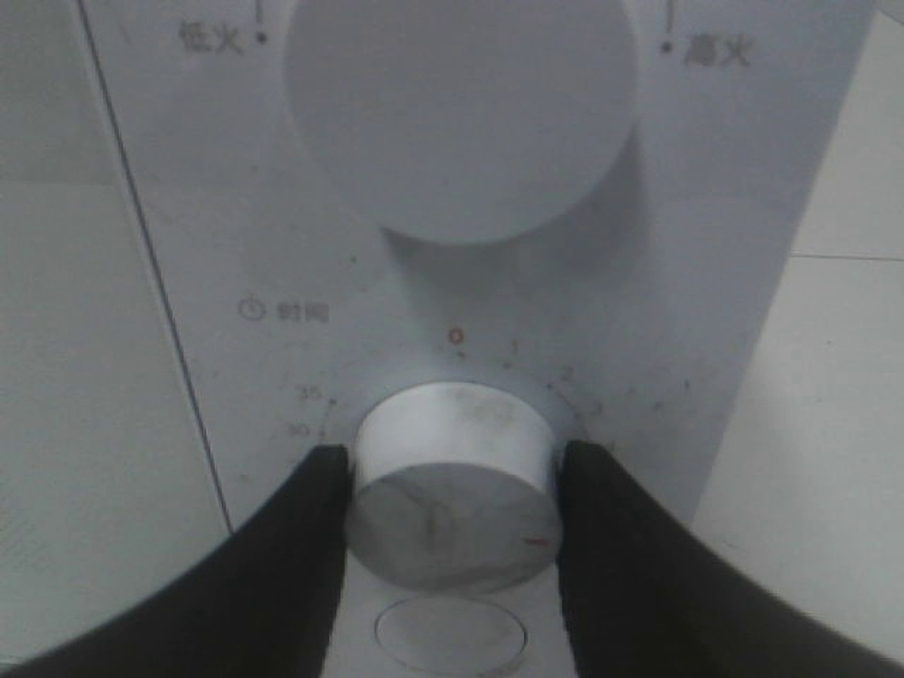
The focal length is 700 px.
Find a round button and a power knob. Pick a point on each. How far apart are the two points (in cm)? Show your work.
Round button: pixel (448, 632), depth ≈ 16.5 cm
Power knob: pixel (461, 112), depth ≈ 7.3 cm
Offset across the image ≈ 9.5 cm
Depth offset = 16.5 - 7.3 = 9.2 cm
Straight-line distance = √(offset across the image² + depth offset²) = √(9.5² + 9.2²) = 13.2 cm
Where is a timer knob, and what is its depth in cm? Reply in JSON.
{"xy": [448, 495], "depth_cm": 11.0}
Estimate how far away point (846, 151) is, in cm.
50.1
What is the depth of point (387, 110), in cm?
7.4
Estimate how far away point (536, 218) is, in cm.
8.0
